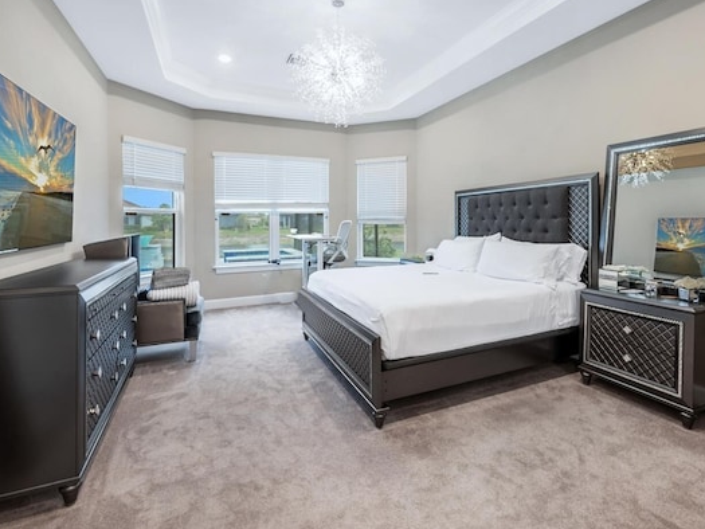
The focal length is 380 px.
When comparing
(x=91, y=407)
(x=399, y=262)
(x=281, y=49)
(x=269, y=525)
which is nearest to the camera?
(x=269, y=525)

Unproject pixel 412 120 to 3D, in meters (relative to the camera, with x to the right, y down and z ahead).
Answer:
(0.97, -2.27, 6.05)

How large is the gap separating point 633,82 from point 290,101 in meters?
4.16

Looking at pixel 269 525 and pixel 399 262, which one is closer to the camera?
pixel 269 525

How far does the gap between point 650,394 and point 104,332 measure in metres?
3.47

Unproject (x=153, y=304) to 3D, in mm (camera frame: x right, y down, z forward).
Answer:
(-1746, 355, 3516)

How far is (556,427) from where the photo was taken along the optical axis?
92.2 inches

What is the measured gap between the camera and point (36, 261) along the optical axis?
264cm

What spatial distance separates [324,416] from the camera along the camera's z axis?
2596 mm

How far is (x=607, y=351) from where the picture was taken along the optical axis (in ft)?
9.08

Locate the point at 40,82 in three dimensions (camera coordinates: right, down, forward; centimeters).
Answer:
(-212, -124, 278)

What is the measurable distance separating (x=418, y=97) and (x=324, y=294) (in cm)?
307

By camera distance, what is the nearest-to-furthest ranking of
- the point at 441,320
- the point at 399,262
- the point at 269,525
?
the point at 269,525
the point at 441,320
the point at 399,262

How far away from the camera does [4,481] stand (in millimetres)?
1708

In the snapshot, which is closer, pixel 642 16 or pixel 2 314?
pixel 2 314

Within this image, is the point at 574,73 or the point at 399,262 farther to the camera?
the point at 399,262

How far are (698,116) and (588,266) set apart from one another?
1.34m

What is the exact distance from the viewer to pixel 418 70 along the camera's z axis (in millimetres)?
4751

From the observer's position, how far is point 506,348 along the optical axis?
2.87 m

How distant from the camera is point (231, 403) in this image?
2.83 meters

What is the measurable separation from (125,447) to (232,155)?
4.45m

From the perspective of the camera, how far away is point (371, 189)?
21.0 feet

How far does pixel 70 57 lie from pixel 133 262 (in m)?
1.77
